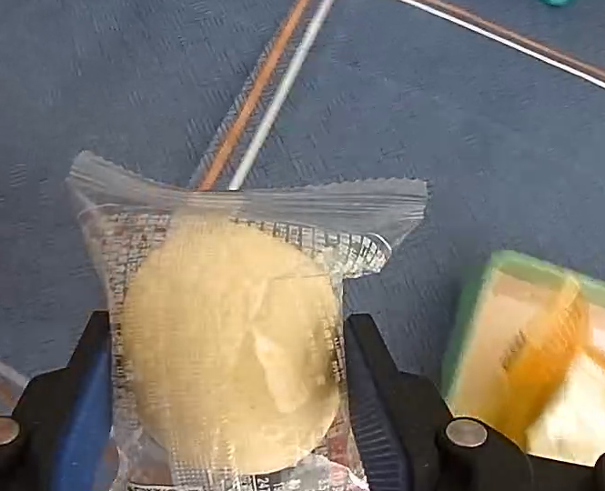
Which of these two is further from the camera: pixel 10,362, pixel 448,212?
Pixel 448,212

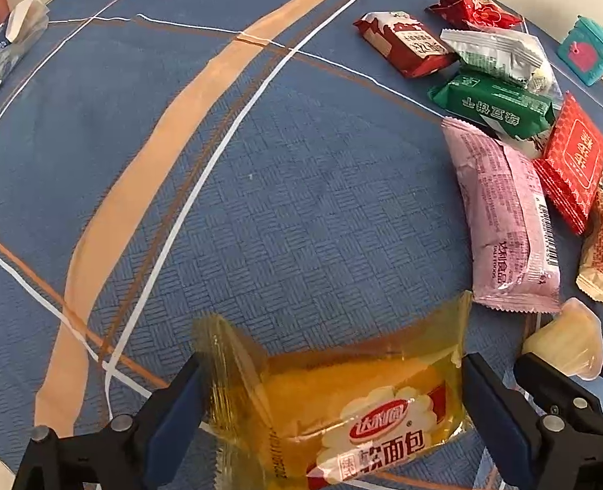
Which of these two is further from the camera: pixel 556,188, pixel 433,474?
Pixel 556,188

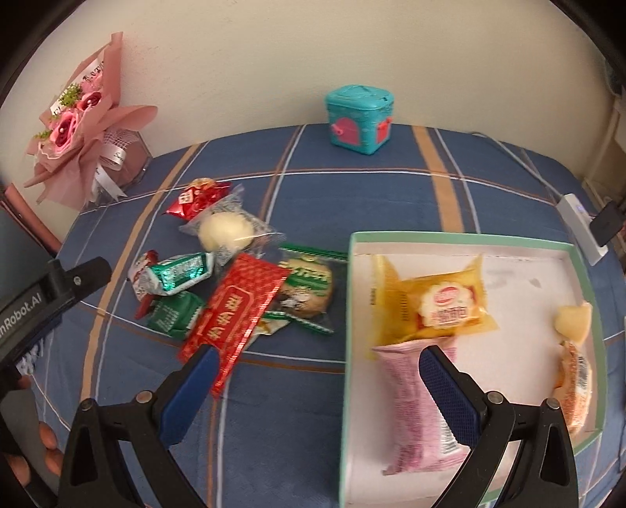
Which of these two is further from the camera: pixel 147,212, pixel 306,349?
Pixel 147,212

